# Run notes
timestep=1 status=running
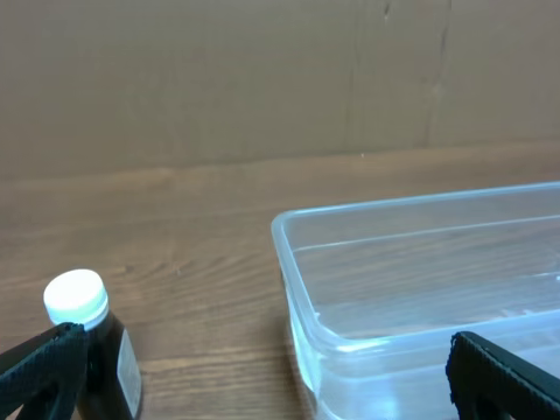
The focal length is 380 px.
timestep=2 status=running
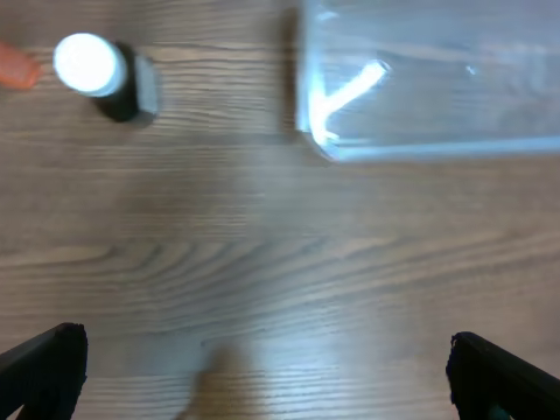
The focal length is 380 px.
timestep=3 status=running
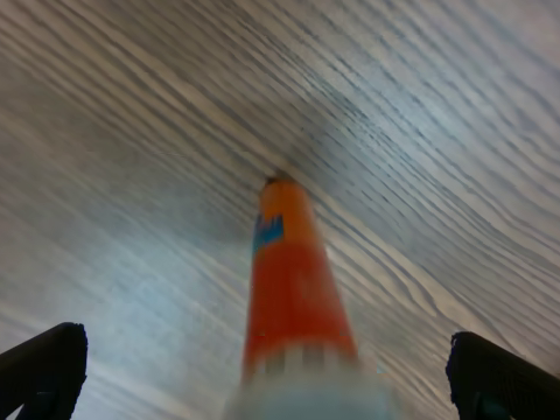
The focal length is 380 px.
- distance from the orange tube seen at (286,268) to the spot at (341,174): 3 inches
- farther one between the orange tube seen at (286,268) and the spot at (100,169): the spot at (100,169)
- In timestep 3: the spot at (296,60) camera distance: 7 inches
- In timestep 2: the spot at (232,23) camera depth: 12 inches
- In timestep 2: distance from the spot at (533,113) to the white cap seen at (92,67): 14 inches
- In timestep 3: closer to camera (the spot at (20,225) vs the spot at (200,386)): the spot at (20,225)
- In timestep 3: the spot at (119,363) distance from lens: 9 inches
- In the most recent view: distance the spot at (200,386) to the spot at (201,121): 6 inches
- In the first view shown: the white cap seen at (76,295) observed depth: 8 inches
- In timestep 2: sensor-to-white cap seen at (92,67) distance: 8 inches
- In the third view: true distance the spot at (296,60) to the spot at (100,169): 4 inches
